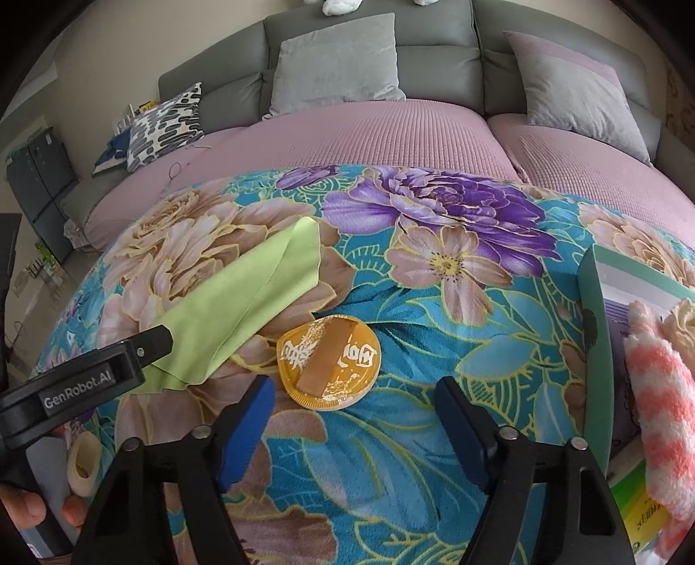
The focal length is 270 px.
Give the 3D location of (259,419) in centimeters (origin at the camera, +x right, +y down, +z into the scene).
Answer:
(-3.7, 4.5, 9.6)

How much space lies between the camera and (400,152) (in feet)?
1.003

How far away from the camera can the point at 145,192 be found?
1.841 ft

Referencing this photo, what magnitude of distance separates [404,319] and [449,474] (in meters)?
0.086

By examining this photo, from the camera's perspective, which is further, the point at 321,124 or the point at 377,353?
the point at 321,124

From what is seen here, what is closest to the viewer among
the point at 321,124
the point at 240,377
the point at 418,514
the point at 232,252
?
the point at 418,514

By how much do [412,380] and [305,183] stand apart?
0.768ft

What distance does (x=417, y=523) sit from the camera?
0.279 feet

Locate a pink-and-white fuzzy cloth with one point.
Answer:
(660,409)

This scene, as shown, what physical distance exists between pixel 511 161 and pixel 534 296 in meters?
0.347

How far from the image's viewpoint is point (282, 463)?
11.0cm

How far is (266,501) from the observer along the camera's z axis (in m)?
0.099

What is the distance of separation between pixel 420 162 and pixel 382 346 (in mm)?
254

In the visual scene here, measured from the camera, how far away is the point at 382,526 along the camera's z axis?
0.087 metres

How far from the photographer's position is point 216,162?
431 mm

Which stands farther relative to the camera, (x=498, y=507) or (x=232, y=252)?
(x=232, y=252)

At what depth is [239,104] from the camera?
2.471ft

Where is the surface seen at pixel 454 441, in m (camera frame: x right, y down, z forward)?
(0.038, 0.050, 0.085)
